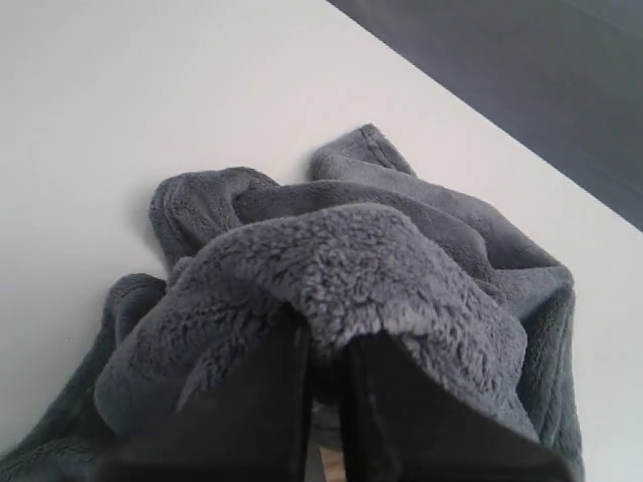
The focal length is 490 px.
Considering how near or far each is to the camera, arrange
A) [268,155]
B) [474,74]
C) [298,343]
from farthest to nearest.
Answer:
[474,74], [268,155], [298,343]

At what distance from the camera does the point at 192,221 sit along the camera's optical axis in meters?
0.337

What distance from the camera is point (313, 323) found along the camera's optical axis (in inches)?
3.75

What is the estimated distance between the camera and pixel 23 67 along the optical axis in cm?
43.0

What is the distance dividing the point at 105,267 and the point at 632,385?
1.208ft

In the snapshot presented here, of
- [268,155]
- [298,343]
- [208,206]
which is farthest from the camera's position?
[268,155]

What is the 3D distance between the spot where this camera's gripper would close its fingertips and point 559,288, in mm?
244

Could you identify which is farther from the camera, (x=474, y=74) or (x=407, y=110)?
(x=474, y=74)

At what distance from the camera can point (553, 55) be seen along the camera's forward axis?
84.4cm

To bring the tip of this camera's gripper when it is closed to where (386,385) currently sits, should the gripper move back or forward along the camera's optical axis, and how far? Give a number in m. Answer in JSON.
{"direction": "back", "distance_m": 0.043}

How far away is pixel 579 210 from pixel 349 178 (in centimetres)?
19.3

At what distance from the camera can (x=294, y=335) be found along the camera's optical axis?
0.095m

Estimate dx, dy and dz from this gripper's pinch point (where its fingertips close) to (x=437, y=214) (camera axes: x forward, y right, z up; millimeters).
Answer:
(226, 80, 39)

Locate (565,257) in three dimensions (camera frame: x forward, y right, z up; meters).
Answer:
(0.381, 0.187, -0.028)

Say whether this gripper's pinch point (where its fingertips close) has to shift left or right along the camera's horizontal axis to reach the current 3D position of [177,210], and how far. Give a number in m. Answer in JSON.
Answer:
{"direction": "left", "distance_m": 0.100}

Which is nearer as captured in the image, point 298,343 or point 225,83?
point 298,343

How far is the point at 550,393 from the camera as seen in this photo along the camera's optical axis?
0.934 ft

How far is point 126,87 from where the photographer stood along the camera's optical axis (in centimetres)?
42.7

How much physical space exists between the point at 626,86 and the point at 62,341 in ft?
2.810

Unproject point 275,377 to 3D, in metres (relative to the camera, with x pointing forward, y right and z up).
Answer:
(0.079, -0.007, -0.025)

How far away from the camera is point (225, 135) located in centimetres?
41.2

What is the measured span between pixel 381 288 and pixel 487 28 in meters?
0.918

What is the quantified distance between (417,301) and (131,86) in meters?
0.398

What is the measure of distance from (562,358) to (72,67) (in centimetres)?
44.0

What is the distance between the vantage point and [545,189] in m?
0.411

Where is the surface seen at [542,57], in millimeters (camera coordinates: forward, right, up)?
(861, 381, 282)
